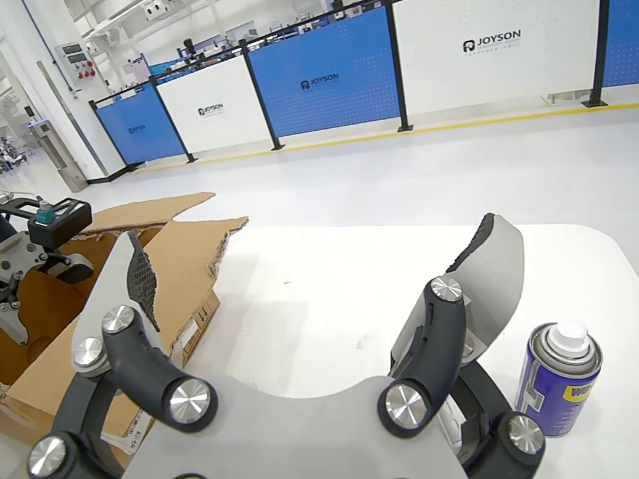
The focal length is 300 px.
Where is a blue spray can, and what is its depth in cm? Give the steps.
Location: (556, 379)
Edges: (524, 361), (590, 392)
Apparent size = sqrt((590 - 524)**2 + (392 - 361)**2) = 73 px
True size ~ 4.4 cm
Depth = focal length * true size / apparent size = 300 * 4.4 / 73 = 18.1 cm
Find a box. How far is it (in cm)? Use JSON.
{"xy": [178, 257], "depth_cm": 31.2}
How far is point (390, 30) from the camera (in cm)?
238.8
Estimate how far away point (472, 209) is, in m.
1.517
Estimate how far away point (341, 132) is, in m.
3.087
